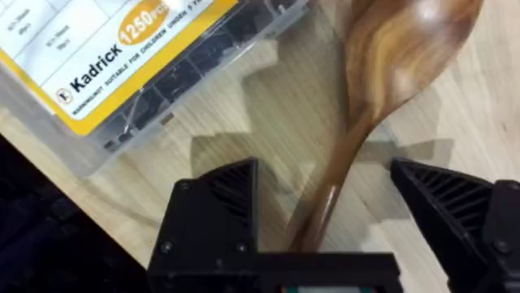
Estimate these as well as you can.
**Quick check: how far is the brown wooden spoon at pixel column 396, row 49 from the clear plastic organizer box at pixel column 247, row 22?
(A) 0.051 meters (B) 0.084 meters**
(B)

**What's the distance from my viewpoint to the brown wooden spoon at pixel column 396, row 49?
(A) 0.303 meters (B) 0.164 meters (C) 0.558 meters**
(B)

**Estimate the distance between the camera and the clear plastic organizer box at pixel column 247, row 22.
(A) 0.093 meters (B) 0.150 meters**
(B)

